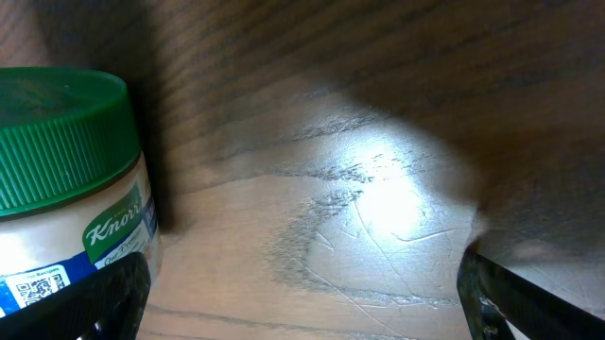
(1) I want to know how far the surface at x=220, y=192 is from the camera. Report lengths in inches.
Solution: It's 4.8 inches away.
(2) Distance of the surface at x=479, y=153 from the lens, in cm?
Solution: Roughly 7.9 centimeters from the viewpoint.
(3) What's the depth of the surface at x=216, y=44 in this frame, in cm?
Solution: Roughly 9.4 centimeters from the viewpoint.
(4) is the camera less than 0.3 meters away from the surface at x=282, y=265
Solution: Yep.
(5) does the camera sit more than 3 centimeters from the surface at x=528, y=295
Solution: Yep.
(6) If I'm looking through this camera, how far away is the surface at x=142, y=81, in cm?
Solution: 11.2 centimeters or so.
